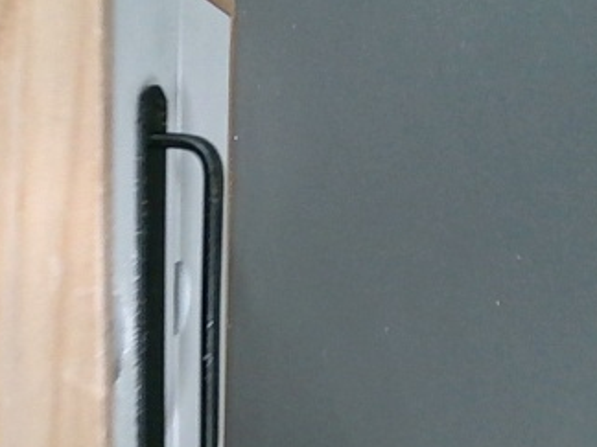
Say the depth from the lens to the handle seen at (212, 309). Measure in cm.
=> 35.2 cm
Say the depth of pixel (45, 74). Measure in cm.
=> 26.8 cm
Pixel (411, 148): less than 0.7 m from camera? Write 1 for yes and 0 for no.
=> 1
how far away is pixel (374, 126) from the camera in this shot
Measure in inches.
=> 18.1 in
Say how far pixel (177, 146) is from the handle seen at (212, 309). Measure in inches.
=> 3.4 in
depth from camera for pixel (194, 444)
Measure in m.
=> 0.380 m
